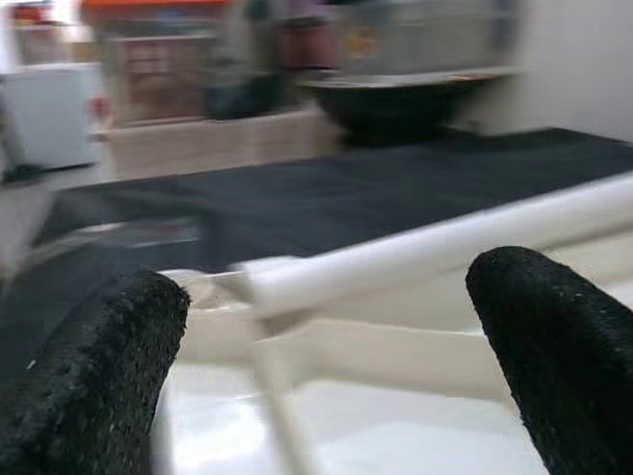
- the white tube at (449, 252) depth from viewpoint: 313 millimetres
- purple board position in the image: Purple board not visible
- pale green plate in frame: No
